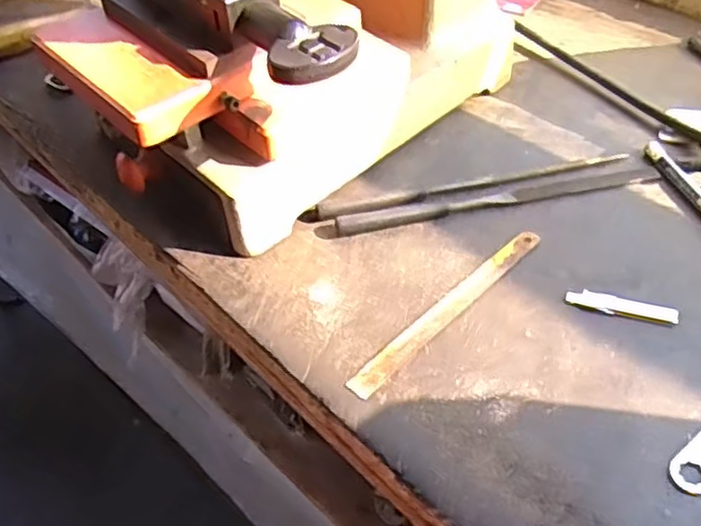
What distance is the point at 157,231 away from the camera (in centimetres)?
36.4

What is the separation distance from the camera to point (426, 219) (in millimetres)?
357

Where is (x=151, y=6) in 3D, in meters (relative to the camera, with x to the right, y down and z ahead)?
(-0.096, -0.124, 0.334)

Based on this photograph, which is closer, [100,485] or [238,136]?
[238,136]

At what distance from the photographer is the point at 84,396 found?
1103 mm

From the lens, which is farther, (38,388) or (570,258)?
(38,388)

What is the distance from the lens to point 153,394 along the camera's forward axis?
1.079m

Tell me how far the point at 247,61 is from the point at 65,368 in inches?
37.64

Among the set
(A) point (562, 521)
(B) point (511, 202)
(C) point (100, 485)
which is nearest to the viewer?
(A) point (562, 521)

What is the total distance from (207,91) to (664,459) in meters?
0.248

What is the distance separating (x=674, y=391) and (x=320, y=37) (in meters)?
0.210

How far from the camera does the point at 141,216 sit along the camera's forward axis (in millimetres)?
366

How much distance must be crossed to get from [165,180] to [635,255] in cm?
24.0

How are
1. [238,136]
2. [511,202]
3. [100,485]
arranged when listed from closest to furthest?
[238,136], [511,202], [100,485]

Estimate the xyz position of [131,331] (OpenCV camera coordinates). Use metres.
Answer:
(-0.254, 0.080, 0.798)

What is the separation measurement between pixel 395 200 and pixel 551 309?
9.9 centimetres

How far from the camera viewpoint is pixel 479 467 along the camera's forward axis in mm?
274

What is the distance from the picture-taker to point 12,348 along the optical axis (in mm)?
1158

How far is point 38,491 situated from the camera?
1031 mm

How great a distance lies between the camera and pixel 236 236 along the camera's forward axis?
1.115 ft

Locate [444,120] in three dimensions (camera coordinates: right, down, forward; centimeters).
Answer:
(5.6, -8.5, 41.3)

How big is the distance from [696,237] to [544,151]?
0.093 metres

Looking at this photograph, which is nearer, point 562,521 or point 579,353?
point 562,521
